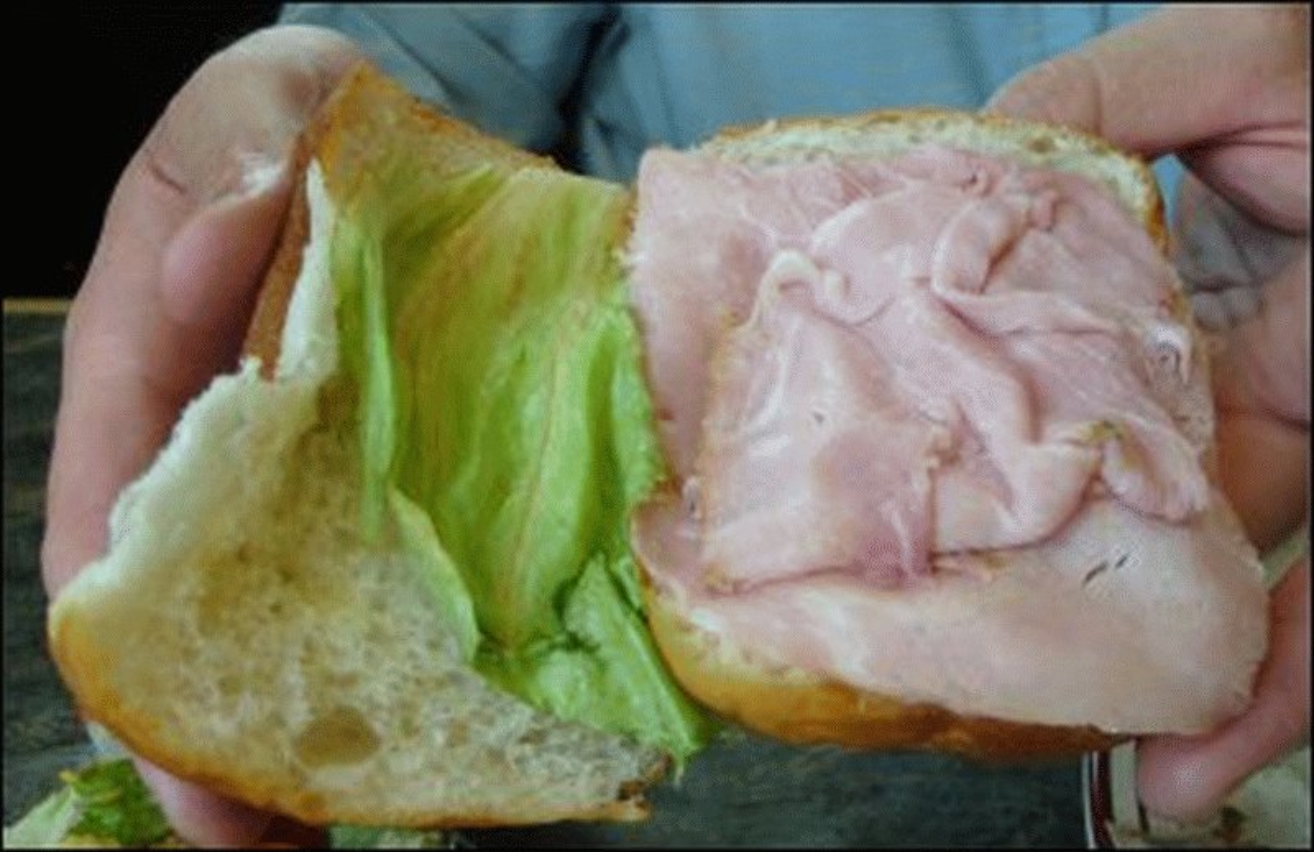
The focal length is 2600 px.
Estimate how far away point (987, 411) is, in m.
0.484
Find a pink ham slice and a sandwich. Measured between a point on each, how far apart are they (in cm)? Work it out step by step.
Pink ham slice: at (937, 439), depth ≈ 48.2 cm
Sandwich: at (674, 476), depth ≈ 49.7 cm
Difference in the image plane ≈ 4.9 cm
Depth difference = 49.7 − 48.2 = 1.5 cm
Total distance = √(difference in the image plane² + depth difference²) = √(4.9² + 1.5²) = 5.1 cm
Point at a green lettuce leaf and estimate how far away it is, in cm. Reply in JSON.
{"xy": [513, 427], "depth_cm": 47.5}
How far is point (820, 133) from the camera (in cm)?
53.7
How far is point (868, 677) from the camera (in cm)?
48.0
